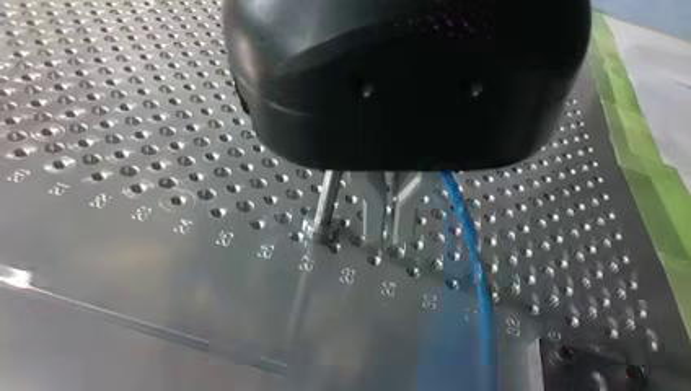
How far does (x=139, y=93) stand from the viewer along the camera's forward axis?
305 millimetres

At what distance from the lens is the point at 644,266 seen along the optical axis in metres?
0.29

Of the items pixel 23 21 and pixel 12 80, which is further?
pixel 23 21

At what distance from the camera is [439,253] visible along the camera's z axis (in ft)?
0.84

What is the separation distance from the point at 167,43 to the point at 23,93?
108 mm

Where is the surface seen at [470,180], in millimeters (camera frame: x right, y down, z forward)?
(75, -19, 311)

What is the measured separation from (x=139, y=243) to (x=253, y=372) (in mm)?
79

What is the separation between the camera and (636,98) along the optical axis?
0.48 metres

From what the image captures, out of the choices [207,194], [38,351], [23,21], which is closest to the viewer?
[38,351]

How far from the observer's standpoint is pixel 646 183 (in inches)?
14.16

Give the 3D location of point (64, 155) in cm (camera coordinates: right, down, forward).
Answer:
(-14.3, -2.8, 24.7)

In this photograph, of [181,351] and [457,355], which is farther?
[457,355]

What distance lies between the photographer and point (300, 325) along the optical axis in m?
0.20

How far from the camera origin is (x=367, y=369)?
19.7 cm

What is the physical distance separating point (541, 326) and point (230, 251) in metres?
0.15

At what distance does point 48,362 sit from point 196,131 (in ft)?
0.50

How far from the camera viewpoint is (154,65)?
329 millimetres
